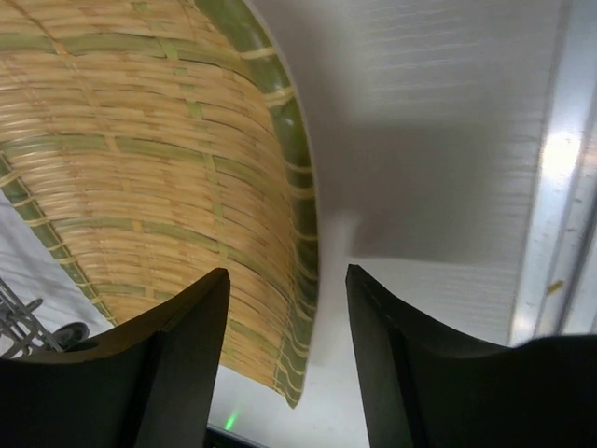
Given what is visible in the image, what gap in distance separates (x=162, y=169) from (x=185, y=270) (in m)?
0.057

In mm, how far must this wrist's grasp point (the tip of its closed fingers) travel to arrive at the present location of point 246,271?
28

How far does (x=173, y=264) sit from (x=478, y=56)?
0.541ft

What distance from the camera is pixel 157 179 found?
6.68 inches

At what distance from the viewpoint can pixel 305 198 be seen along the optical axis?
0.104 meters

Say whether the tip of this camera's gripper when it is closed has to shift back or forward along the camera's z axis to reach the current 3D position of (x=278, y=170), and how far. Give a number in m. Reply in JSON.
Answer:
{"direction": "back", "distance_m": 0.032}

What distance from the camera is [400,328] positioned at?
82 mm

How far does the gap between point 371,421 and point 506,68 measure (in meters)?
0.103

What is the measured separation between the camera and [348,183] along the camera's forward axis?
141 mm

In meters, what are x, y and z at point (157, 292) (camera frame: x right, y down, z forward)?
(-0.082, 0.037, 0.209)

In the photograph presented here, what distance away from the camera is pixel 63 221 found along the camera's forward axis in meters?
0.191

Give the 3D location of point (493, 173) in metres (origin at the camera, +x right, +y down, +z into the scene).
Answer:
(0.062, -0.017, 0.117)

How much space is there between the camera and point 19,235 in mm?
294

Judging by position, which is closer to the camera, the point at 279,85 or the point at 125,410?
the point at 125,410

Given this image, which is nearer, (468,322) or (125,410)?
(125,410)

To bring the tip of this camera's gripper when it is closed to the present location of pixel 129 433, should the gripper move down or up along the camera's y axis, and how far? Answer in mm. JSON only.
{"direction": "down", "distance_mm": 20}

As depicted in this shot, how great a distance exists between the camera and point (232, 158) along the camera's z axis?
5.43 inches

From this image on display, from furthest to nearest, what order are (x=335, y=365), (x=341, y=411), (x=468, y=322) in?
(x=341, y=411), (x=335, y=365), (x=468, y=322)

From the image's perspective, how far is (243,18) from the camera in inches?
3.22

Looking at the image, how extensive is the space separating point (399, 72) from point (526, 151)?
0.045 m

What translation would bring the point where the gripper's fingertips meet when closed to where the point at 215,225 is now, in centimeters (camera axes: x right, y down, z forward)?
(-3.3, -2.0, 1.9)

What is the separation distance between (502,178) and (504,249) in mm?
29

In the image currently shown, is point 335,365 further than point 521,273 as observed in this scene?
Yes

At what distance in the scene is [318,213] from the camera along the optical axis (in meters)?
0.108

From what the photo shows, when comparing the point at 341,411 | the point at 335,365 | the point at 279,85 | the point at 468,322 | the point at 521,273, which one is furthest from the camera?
the point at 341,411

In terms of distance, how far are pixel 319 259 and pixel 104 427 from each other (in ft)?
0.244

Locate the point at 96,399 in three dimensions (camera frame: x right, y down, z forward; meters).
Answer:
(-0.031, 0.026, 0.056)
